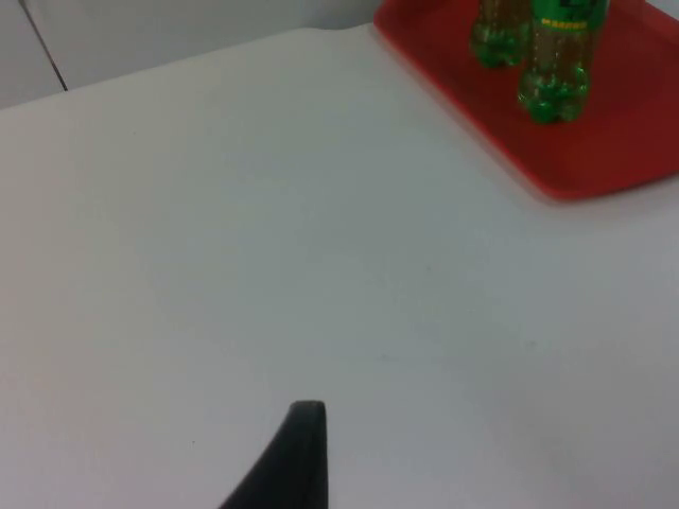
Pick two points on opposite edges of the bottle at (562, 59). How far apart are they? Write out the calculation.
Real span ≈ 5.4 cm
Edges: (527, 53), (590, 64)
Apparent span = √((590 - 527)² + (64 - 53)²) = 64 px
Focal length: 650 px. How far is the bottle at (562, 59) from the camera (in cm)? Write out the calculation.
Depth = focal length × real span / apparent span = 650 × 5.4 / 64 = 54.8 cm
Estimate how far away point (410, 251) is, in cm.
51.3
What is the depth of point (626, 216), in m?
0.516
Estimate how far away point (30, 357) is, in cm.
48.0
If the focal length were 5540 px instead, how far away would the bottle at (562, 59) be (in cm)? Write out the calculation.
Depth = focal length × real span / apparent span = 5540 × 5.4 / 64 = 467.4 cm
